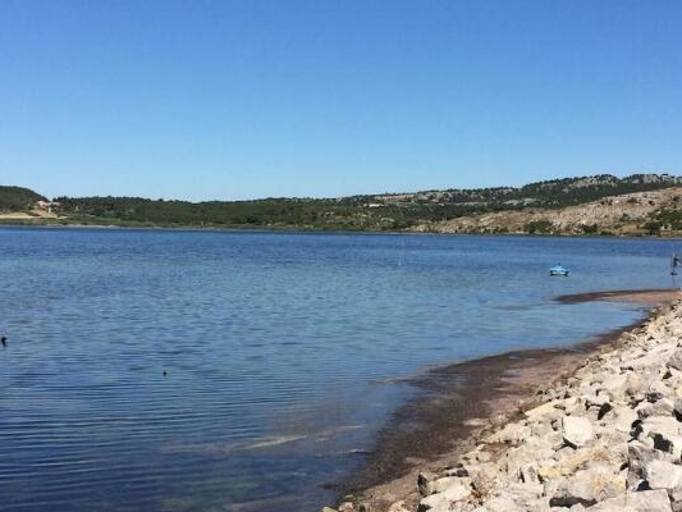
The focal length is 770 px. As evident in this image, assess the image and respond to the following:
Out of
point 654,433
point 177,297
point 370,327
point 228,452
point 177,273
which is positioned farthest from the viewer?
point 177,273

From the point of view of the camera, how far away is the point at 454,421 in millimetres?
16237

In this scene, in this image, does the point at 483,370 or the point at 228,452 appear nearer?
the point at 228,452

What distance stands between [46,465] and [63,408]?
12.8ft

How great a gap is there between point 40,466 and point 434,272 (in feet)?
205

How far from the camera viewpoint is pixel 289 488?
11963mm

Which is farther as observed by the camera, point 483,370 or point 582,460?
point 483,370

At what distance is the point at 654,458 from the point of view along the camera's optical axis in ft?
22.6

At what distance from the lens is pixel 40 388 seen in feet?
60.8

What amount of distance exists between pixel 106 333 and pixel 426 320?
549 inches

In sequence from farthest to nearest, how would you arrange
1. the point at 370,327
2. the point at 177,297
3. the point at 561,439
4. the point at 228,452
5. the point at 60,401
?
the point at 177,297
the point at 370,327
the point at 60,401
the point at 228,452
the point at 561,439

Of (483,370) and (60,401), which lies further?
(483,370)

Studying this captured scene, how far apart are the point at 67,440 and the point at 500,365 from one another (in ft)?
44.0

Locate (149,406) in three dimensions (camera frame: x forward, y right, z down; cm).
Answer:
(1691, -420, 329)

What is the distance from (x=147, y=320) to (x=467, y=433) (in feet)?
67.1

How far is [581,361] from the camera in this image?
76.5ft

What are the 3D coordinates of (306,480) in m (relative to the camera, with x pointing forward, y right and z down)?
(12.36, -0.55, 3.59)

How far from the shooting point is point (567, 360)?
79.0 ft

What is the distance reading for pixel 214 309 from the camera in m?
37.8

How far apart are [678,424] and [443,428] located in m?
7.90

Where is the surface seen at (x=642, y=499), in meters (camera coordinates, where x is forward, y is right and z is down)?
(6.17, 2.40, 1.94)

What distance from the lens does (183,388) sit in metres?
18.8

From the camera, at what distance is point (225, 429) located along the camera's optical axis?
15147mm
